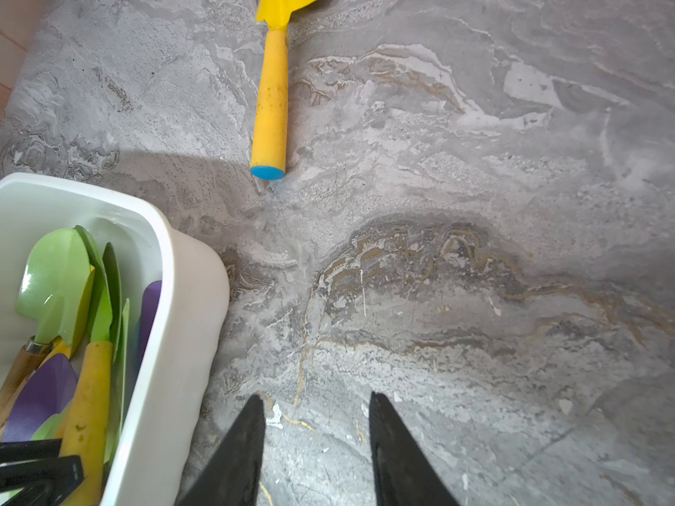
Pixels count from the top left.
How far is the surface at column 449, row 203 from where the picture was taken? In cm, please.
Roughly 17.3 centimetres.
Is it the surface at column 46, row 204 or the box located at column 168, row 280 that's farther from the camera?
The surface at column 46, row 204.
Is the surface at column 168, row 436 more than 10 centimetres from where the picture was taken?
Yes.
How far back from the lens is the surface at column 169, row 47? In cm, please.
Roughly 29.0 centimetres.
Say the depth of the surface at column 109, row 44. In cm, please.
Roughly 33.2 centimetres.
In three-dimensional space, how far apart are the surface at column 169, row 47 and the box located at column 168, row 280? In cm, please.
Roughly 28.4 centimetres.
